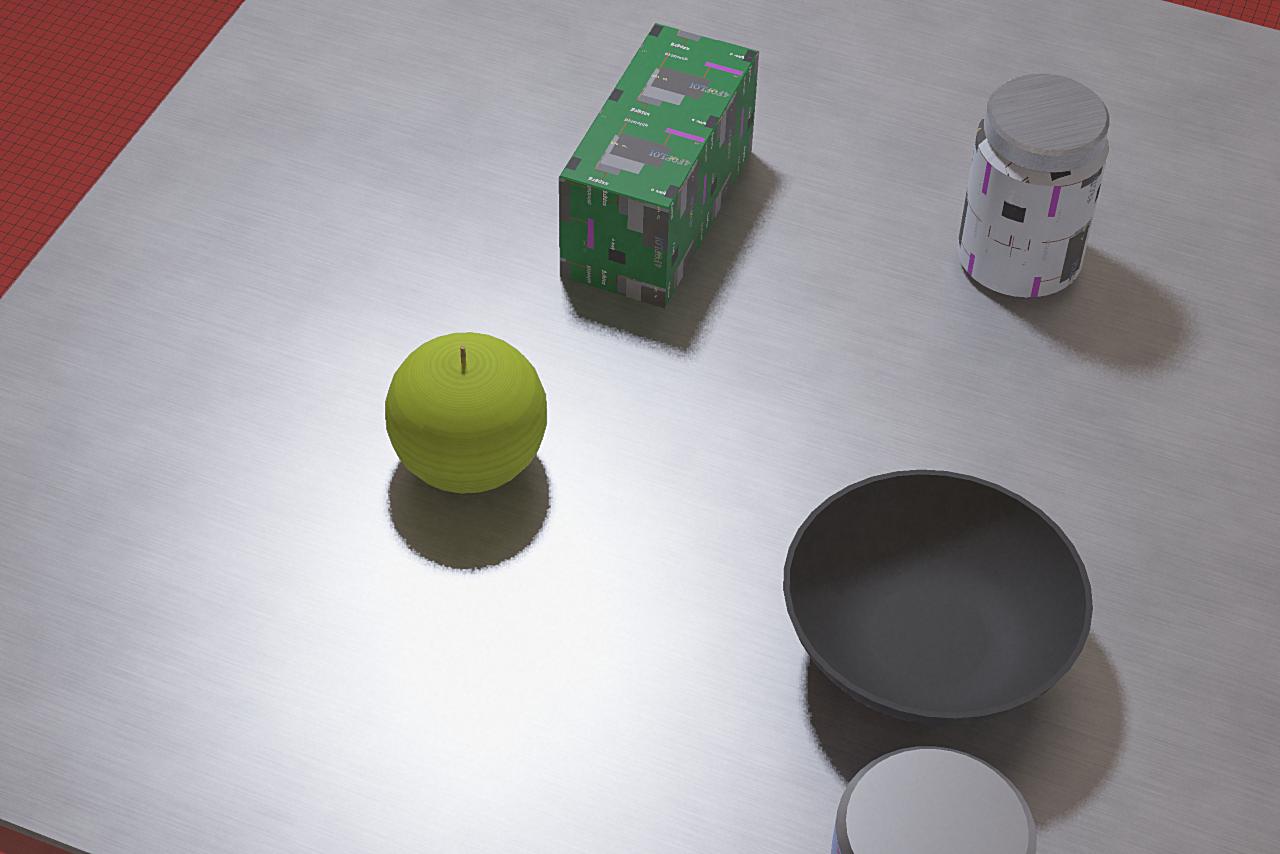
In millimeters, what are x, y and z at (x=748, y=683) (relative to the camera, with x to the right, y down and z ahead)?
(50, 118, 1058)

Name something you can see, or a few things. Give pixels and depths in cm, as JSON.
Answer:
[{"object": "jar", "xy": [1033, 185], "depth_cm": 115.6}, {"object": "box", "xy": [657, 164], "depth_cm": 117.8}]

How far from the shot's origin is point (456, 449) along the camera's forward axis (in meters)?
1.08

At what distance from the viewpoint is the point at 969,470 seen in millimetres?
1144

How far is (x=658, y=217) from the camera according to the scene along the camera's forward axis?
1164mm

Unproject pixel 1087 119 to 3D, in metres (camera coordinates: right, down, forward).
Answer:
(0.225, -0.155, 1.158)

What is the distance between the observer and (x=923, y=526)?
1.10m

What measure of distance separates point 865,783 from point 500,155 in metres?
0.47

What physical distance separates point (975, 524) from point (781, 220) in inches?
9.60

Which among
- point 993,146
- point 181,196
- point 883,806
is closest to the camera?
point 883,806

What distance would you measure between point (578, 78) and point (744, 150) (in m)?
0.12

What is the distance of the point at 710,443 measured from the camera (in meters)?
1.15

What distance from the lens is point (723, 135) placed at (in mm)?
1219

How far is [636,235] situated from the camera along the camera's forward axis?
118.0 cm

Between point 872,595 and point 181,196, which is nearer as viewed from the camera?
point 872,595

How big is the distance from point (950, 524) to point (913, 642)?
0.208 feet

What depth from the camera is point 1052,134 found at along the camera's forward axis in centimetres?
115.0
